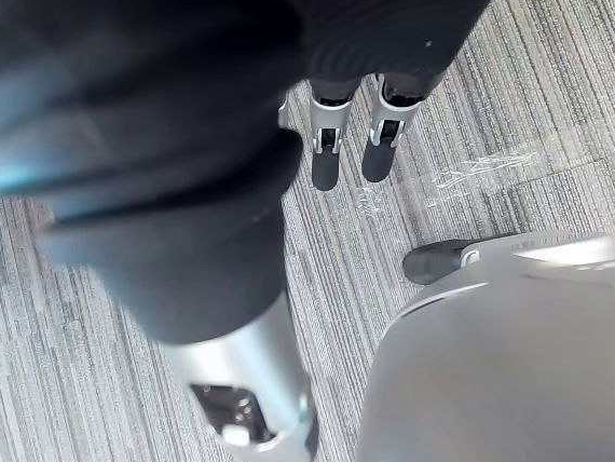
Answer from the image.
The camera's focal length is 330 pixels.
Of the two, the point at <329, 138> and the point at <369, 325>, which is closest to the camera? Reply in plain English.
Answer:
In the comparison between the point at <329, 138> and the point at <369, 325>, the closer to the camera is the point at <329, 138>.
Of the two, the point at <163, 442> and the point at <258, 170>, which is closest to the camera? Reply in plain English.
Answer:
In the comparison between the point at <163, 442> and the point at <258, 170>, the closer to the camera is the point at <258, 170>.
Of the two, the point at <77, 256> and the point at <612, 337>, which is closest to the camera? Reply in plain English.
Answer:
In the comparison between the point at <77, 256> and the point at <612, 337>, the closer to the camera is the point at <77, 256>.
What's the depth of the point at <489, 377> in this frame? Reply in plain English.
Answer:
The point at <489, 377> lies at roughly 150 mm from the camera.
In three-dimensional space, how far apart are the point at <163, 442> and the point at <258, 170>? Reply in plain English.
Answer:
Going straight from the point at <163, 442> to the point at <258, 170> covers 895 mm.
